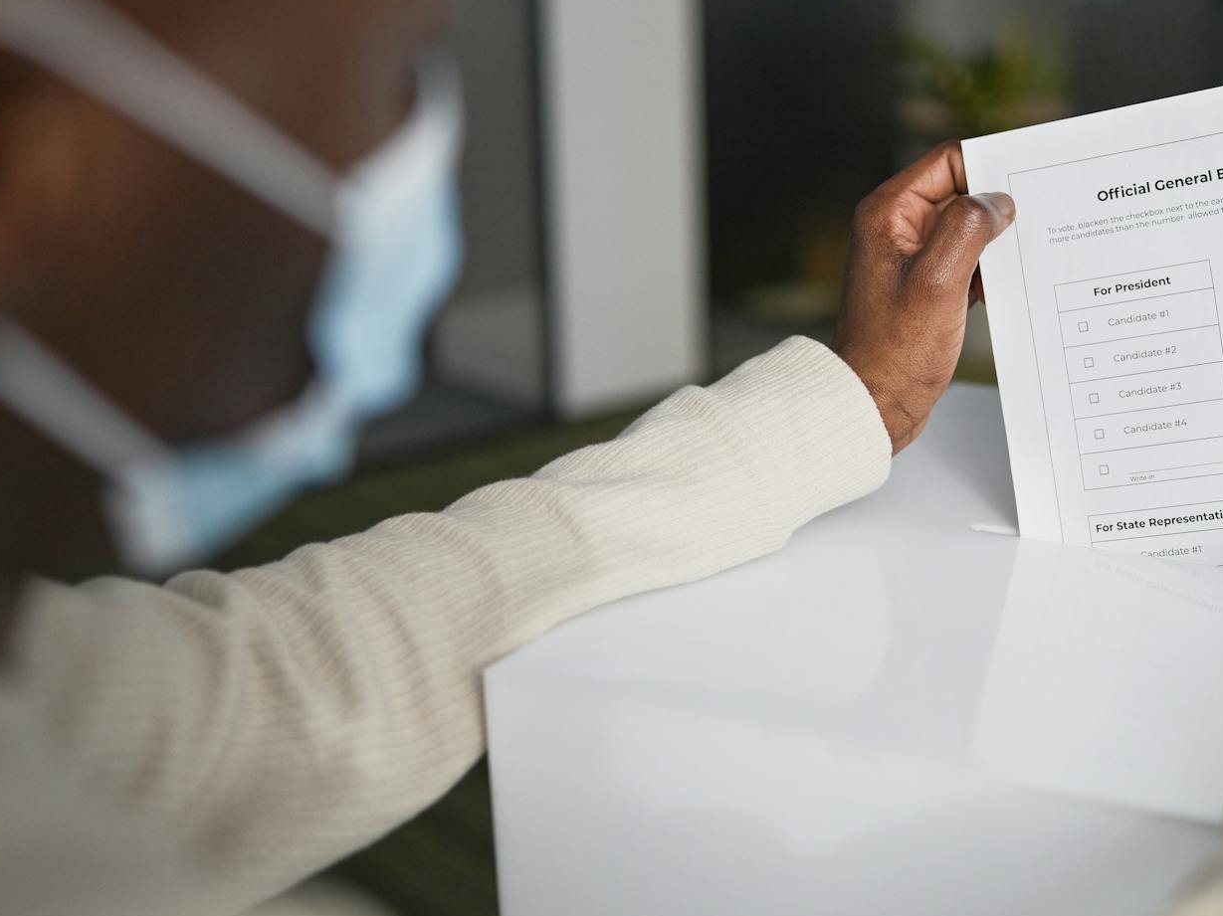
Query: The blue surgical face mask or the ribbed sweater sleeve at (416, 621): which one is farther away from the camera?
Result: My answer is the ribbed sweater sleeve.
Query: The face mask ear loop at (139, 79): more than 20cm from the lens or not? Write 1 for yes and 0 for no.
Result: 1
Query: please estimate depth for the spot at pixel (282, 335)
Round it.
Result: Somewhere near 52cm.
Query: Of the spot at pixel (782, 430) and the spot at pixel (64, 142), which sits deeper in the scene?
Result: The farther one is the spot at pixel (782, 430).
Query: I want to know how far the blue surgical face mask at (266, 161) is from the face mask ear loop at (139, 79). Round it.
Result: Somewhere around 3cm.
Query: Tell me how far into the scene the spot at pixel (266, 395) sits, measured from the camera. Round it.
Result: Close to 52cm.
